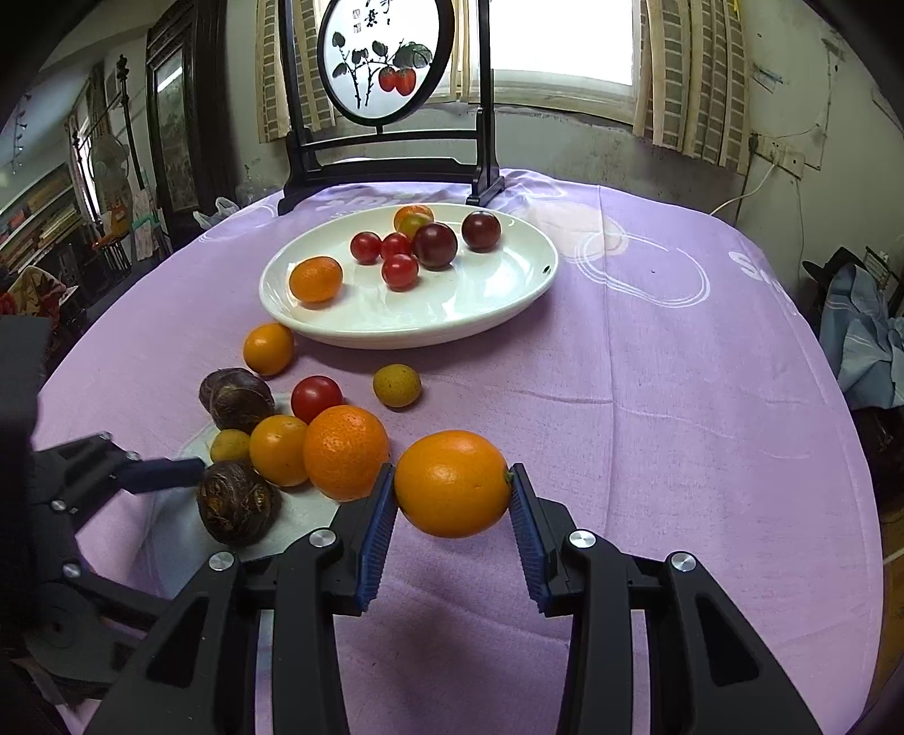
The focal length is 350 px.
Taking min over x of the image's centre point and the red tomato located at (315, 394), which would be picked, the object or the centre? the object
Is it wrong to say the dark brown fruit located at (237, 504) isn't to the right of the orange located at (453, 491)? no
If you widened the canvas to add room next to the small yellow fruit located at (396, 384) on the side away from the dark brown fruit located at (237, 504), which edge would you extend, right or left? right
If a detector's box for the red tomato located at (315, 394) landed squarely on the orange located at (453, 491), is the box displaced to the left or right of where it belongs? right
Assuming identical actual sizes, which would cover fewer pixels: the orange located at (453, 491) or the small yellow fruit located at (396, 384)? the small yellow fruit
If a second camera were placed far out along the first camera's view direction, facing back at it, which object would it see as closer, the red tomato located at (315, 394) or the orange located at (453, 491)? the red tomato
